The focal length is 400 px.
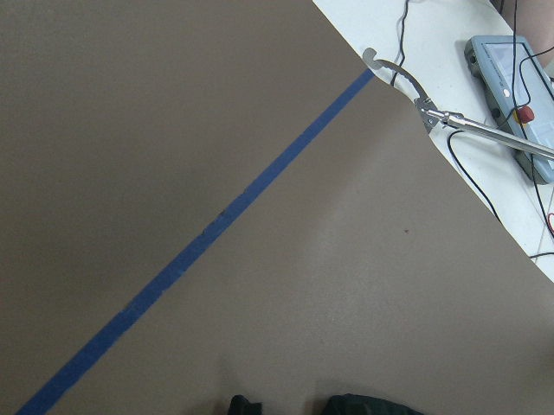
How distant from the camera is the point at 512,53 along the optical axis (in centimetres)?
77.8

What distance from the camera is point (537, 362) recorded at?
1.268 feet

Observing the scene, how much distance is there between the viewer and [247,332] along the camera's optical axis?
250 millimetres

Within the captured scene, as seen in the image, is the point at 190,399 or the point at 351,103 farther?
the point at 351,103

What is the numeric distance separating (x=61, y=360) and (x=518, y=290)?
1.344ft

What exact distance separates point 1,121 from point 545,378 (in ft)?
1.608

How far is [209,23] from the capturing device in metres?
0.316

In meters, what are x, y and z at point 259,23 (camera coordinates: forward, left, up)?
(0.344, 0.016, 0.159)

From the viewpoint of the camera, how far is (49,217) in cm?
21.6

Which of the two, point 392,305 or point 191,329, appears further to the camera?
point 392,305

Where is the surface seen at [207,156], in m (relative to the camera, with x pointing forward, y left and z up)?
(0.277, 0.048, 0.037)

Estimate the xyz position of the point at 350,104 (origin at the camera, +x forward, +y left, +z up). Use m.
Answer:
(0.369, -0.067, 0.097)

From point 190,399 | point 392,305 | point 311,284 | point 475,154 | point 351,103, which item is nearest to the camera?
point 190,399

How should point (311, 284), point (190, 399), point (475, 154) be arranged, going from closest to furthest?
point (190, 399) → point (311, 284) → point (475, 154)

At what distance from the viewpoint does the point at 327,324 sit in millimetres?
281

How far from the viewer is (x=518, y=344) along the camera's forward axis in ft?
1.248

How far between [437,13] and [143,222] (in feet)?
2.401

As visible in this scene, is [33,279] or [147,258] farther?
[147,258]

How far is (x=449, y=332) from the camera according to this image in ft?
1.110

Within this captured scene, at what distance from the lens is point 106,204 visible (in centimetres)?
23.3

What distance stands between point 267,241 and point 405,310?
0.130 m

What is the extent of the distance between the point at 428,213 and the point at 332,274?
133 millimetres

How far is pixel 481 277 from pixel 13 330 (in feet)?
1.231
